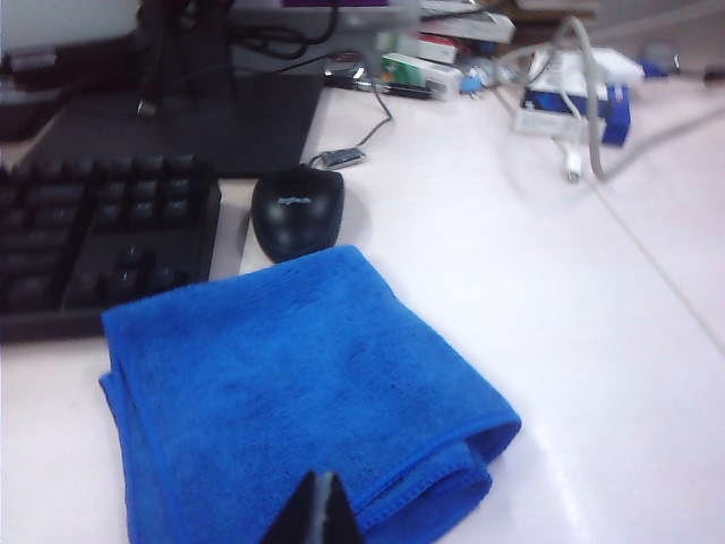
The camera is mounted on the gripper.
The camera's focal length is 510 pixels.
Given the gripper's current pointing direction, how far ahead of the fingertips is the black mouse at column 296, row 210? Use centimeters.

23 cm

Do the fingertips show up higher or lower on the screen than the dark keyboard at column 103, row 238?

lower

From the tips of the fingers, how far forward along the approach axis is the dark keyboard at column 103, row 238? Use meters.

0.20 m

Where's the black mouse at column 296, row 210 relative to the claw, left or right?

left

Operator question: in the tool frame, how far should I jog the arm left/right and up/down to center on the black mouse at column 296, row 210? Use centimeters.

left by 4 cm / down by 4 cm

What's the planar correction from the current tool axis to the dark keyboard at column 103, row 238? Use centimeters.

left by 15 cm / down by 5 cm

